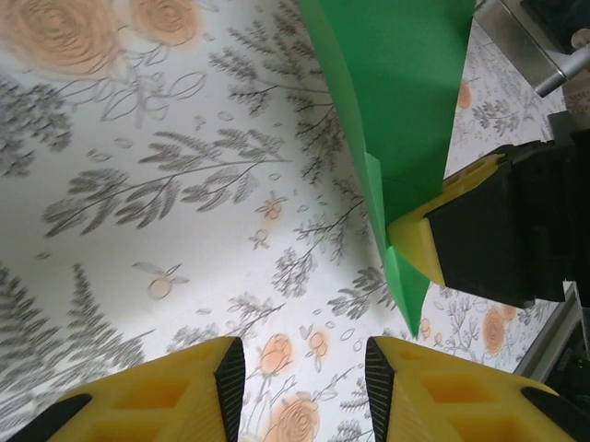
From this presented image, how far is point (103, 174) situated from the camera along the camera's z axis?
5.22 inches

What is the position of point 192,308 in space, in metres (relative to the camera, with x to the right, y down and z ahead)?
(-0.044, 0.036, 0.149)

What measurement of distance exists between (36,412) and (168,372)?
3.14 inches

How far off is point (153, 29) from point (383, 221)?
0.132m

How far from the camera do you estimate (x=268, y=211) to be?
0.581 feet

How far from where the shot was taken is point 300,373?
0.181 metres

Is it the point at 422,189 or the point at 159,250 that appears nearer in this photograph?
the point at 159,250

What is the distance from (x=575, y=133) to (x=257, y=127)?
13.4 cm

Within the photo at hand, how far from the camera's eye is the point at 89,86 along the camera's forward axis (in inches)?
5.20

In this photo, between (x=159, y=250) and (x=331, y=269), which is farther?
(x=331, y=269)

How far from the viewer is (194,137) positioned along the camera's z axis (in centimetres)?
15.6

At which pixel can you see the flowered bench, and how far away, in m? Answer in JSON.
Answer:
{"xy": [139, 184], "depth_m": 0.140}

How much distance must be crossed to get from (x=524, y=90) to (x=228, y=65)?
1.275 feet

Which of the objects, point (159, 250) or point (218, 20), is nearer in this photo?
point (159, 250)

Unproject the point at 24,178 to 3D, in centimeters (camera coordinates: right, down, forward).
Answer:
(-9.1, -1.4, 11.8)

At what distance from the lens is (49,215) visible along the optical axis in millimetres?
121

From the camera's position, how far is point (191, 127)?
0.156m

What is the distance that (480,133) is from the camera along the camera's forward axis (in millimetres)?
330
